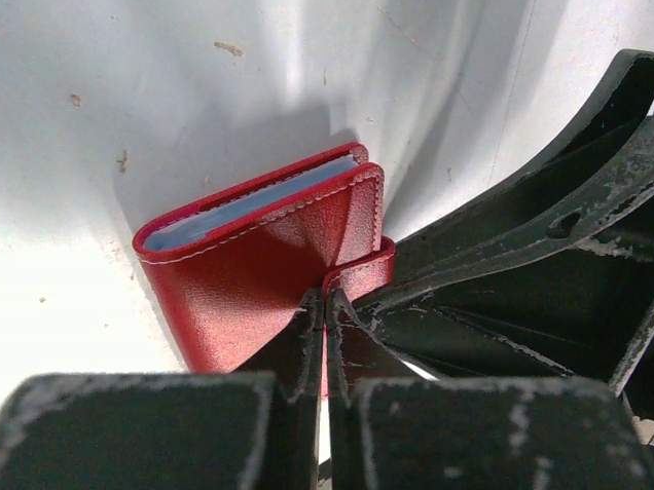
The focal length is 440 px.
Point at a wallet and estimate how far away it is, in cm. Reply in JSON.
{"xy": [281, 235], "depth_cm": 12.9}
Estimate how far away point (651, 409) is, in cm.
11.8
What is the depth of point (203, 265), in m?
0.117
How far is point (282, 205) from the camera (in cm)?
12.5
